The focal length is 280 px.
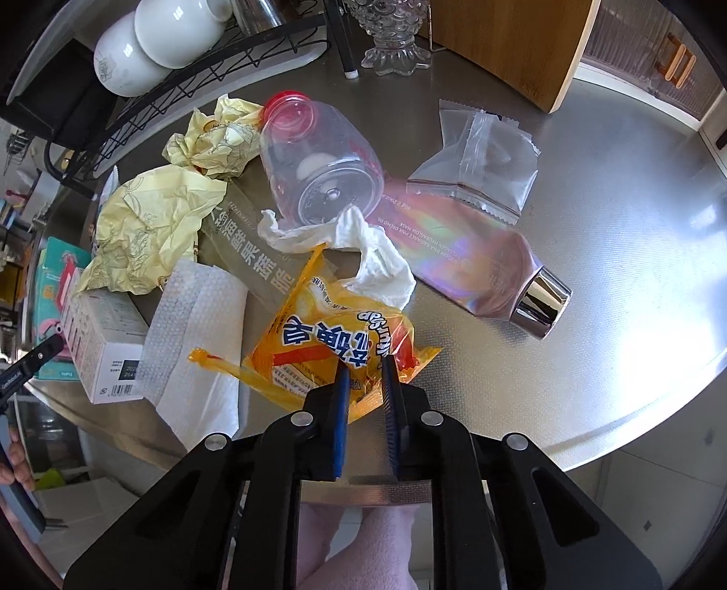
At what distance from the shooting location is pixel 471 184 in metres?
0.132

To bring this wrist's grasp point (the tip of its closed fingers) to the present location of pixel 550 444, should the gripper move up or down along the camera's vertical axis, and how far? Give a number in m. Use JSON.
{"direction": "down", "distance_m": 0.051}

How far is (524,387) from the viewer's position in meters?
0.132

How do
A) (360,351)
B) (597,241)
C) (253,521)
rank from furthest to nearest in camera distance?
1. (597,241)
2. (360,351)
3. (253,521)

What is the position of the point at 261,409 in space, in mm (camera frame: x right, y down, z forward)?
(-62, 68, 153)

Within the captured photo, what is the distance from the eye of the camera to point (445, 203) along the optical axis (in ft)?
0.473

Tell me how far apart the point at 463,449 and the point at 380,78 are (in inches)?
10.51

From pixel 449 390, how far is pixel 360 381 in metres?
0.058

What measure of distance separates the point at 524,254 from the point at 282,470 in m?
0.135

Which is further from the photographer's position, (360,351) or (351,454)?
(351,454)

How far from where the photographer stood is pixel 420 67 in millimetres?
185

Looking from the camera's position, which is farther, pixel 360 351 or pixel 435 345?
pixel 435 345

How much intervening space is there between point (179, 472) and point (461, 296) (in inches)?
5.70

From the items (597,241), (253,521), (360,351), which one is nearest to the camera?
(253,521)

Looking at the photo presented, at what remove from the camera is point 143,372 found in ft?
0.518

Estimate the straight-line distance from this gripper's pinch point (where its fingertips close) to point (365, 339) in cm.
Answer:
2.8

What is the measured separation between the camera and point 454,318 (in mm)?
146

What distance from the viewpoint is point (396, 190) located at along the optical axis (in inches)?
6.24

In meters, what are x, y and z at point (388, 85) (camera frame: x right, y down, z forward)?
(0.022, -0.182, 0.188)

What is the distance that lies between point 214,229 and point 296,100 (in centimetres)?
10.5

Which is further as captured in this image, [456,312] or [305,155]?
[456,312]

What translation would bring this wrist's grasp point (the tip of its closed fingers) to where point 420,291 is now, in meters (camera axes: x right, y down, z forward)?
(0.030, -0.040, 0.022)

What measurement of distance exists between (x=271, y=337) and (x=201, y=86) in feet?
0.861

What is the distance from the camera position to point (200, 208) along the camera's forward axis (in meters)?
0.158

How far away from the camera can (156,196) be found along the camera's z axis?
148mm

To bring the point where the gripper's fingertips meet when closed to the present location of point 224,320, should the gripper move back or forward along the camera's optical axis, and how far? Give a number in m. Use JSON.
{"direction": "forward", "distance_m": 0.026}

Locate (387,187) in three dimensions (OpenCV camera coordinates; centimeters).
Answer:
(1.5, -6.7, 16.1)
